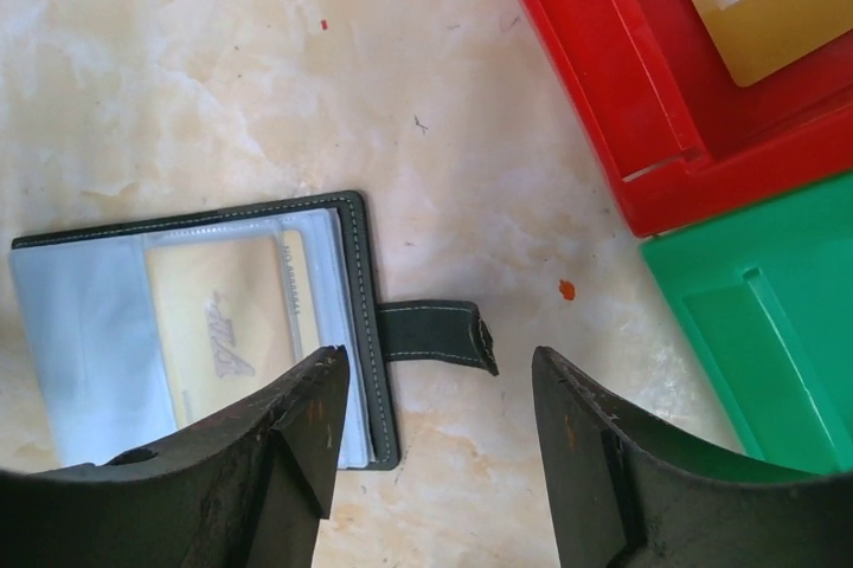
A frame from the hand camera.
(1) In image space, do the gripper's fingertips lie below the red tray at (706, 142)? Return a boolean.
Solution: True.
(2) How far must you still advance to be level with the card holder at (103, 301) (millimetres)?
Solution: 44 millimetres in the pointing direction.
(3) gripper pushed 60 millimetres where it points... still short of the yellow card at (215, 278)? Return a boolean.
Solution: false
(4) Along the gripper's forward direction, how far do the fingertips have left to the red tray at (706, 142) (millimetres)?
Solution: About 17 millimetres along the axis.
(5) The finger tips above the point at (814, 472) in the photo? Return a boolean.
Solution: True.
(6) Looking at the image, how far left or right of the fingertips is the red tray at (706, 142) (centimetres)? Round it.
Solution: I'd say 6 centimetres right.
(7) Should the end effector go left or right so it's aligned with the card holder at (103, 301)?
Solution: The answer is left.
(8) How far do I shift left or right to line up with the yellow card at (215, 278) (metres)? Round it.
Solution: 0.08 metres left to line up with the yellow card at (215, 278).
